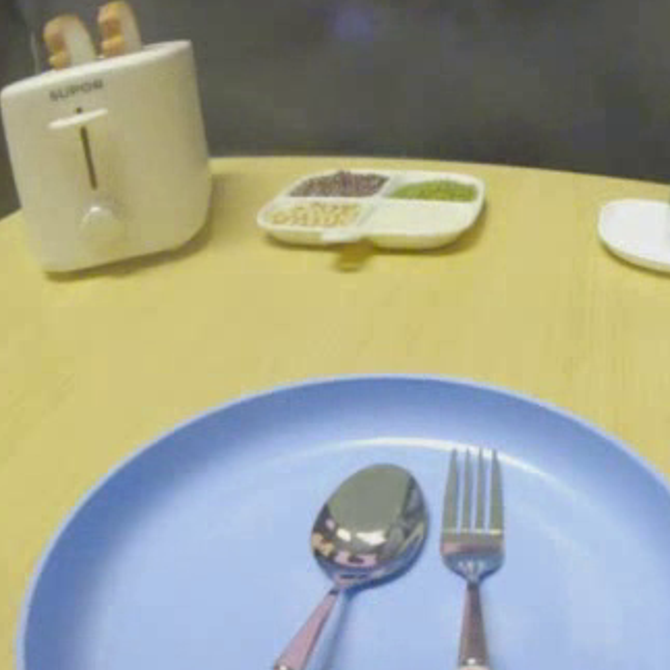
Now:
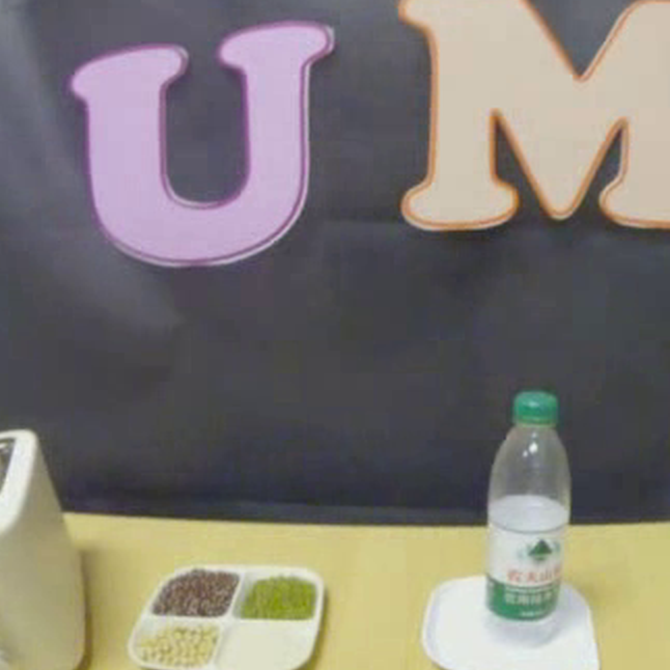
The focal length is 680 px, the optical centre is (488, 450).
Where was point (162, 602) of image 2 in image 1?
[301, 190]
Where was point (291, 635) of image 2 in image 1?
[447, 212]
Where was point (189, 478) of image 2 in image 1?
[338, 140]
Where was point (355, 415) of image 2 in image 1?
[528, 77]
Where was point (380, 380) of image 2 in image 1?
[559, 44]
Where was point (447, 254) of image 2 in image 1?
out of view
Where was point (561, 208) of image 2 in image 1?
out of view
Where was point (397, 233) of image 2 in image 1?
out of view
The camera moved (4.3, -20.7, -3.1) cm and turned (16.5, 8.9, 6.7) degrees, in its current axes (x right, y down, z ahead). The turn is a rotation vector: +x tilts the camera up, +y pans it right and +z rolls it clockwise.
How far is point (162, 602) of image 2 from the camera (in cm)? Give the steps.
Match in image 1: (301, 190)
Lens distortion: too large to triangulate
Depth ≈ 53.0 cm
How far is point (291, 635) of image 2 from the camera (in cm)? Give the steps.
Match in image 1: (447, 212)
Lens distortion: too large to triangulate
Depth ≈ 50.5 cm
